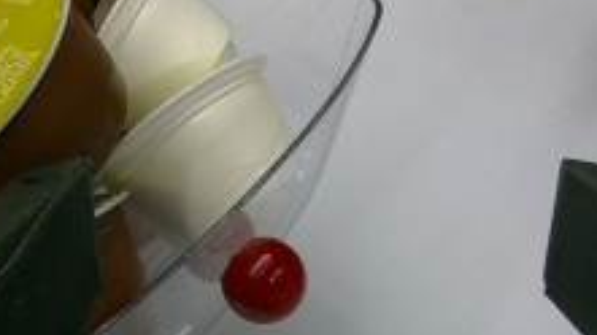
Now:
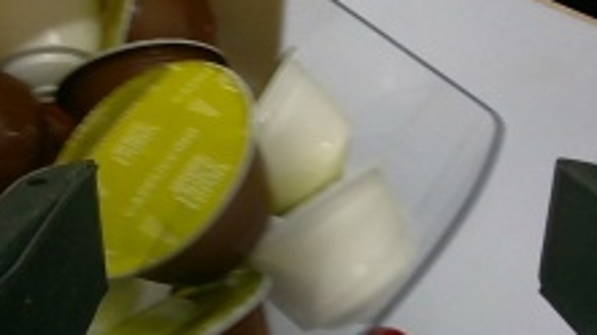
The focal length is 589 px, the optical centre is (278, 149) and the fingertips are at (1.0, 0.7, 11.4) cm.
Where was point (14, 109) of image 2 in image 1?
out of view
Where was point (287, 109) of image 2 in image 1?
[150, 9]
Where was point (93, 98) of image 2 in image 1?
out of view
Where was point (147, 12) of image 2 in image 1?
out of view
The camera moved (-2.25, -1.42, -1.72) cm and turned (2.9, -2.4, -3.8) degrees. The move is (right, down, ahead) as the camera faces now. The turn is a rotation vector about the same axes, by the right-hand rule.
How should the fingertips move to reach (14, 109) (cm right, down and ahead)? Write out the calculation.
Same point in image 1: out of view, so can't triangulate
Estimated depth ≈ 15.6 cm
Right of the camera = (x - centre x) · depth / focal length = (14 - 278) · 15.6 / 589 = -7.0 cm
Down from the camera = (y - centre y) · depth / focal length = (109 - 149) · 15.6 / 589 = -1.1 cm
Offset = (right, down, depth) - fingertips = (-7.0, -1.1, 15.6) - (1.0, 0.7, 11.4) = (-8.0, -1.8, 4.2) cm
Between the fingers? no
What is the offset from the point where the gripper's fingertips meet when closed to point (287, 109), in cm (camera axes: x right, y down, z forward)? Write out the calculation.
Same point in image 1: (150, 9)
Lens distortion: small
Corrected for the turn = (150, 9) rotated by (-2.9, 2.4, 3.8) degrees = (185, 34)
Disparity in x = 185 - 287 = -102 px
Pixels from centre = 185 - 278 = -93 px
Depth = (focal length · move right - pixels from centre · move ahead) / disparity = (589 · (-2.25) - (-93) · (-1.72)) / (-102) = (-1325.25 - 159.96) / (-102) = -1485.21 / (-102) = 14.6 cm
Right of the camera = (x - centre x) · depth / focal length = (287 - 278) · 14.6 / 589 = 0.2 cm
Down from the camera = (y - centre y) · depth / focal length = (109 - 149) · 14.6 / 589 = -1.0 cm
Offset = (right, down, depth) - fingertips = (0.2, -1.0, 14.6) - (1.0, 0.7, 11.4) = (-0.8, -1.7, 3.2) cm
Between the fingers? no
